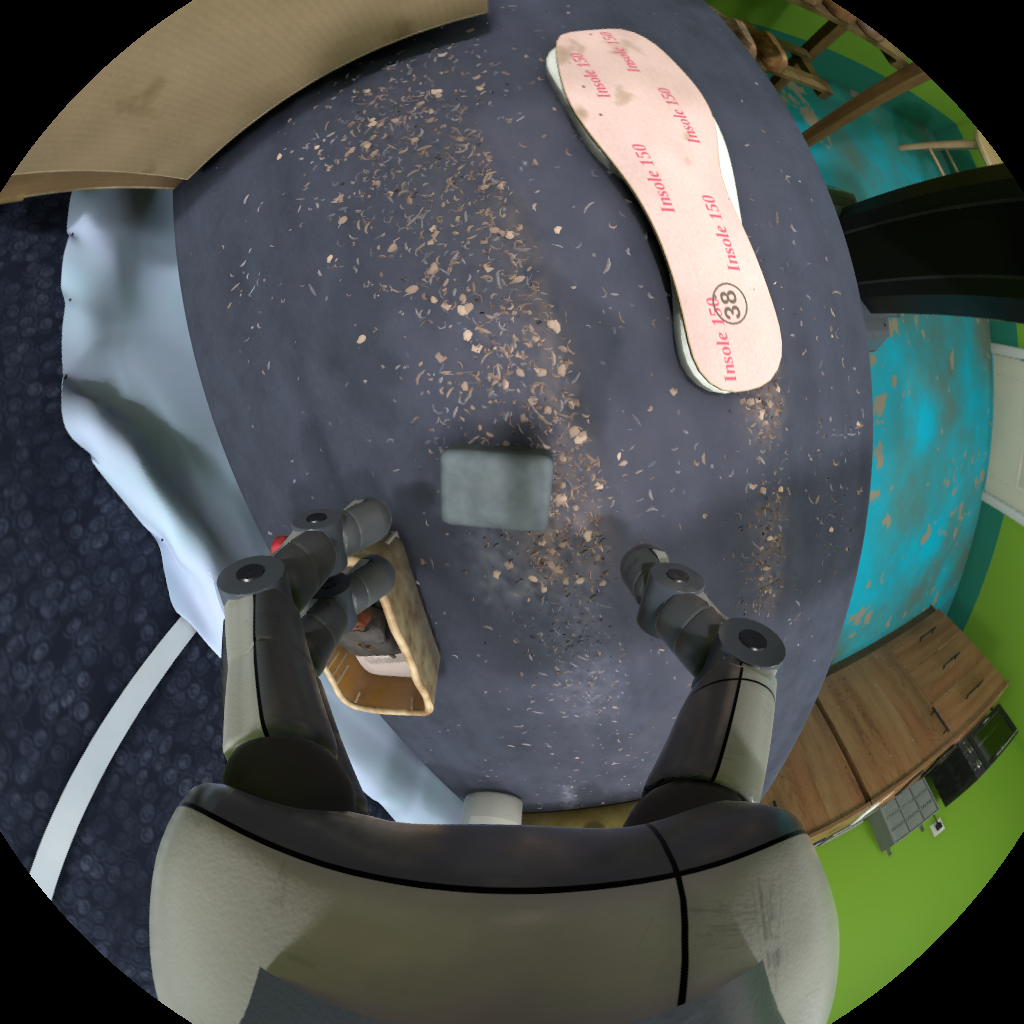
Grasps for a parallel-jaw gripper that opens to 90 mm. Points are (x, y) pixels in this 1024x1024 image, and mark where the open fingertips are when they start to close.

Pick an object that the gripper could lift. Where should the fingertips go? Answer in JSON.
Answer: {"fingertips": [[594, 187], [743, 175]]}

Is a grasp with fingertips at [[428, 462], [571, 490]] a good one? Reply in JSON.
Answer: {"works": true}

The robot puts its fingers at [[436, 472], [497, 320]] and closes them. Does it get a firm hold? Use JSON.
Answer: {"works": false, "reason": "finger_hits_object"}

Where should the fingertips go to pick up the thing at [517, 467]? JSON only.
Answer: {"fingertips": [[496, 535], [499, 422]]}

